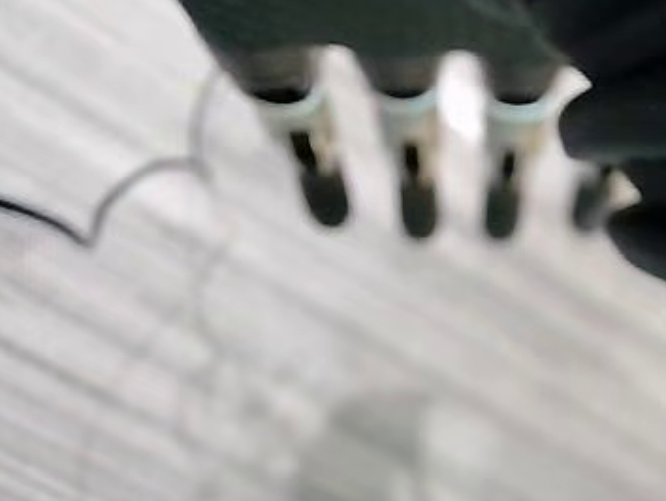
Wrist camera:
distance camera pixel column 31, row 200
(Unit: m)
0.621 m
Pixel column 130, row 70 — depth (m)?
0.686 m
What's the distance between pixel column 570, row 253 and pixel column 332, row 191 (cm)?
57.2 cm
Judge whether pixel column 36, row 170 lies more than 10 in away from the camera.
Yes
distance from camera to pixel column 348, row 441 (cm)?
56.3 cm
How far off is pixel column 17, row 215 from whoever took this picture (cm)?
61.4 cm
